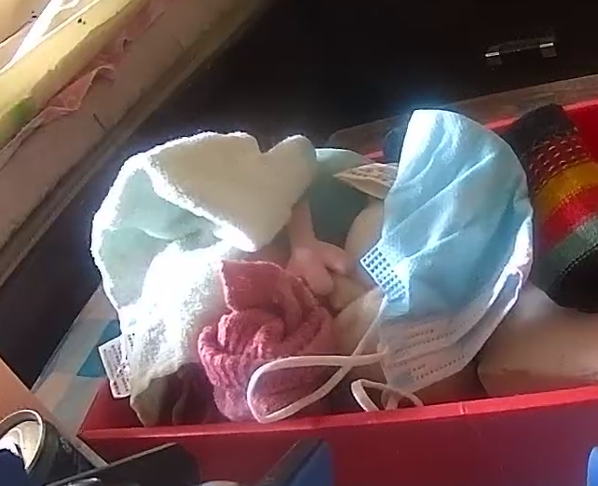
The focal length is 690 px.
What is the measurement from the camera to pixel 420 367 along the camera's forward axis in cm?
26.8

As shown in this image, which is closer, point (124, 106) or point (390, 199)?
point (390, 199)

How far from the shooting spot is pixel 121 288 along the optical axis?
14.74 inches

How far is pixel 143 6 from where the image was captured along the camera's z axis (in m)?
0.704

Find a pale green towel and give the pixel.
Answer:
(193, 215)

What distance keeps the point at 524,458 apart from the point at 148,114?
577 millimetres

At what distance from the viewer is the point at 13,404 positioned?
388 millimetres

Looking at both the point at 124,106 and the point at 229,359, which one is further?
the point at 124,106

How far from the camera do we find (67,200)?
63.1cm

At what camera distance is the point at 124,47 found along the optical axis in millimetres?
684

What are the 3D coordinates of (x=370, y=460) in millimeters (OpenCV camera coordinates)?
(26, 84, 260)

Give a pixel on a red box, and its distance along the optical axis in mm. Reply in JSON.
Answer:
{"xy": [519, 448], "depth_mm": 231}

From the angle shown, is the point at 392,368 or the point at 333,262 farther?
the point at 333,262

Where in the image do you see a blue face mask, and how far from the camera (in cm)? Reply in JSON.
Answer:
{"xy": [454, 252], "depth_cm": 25.9}

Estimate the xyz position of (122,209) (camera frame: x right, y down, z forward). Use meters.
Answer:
(-0.084, -0.017, 0.321)

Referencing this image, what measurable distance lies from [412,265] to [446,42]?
0.659 metres

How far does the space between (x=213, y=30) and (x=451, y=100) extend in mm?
330

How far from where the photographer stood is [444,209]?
0.865 feet

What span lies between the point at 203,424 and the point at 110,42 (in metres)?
0.482

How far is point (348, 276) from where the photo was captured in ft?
1.008
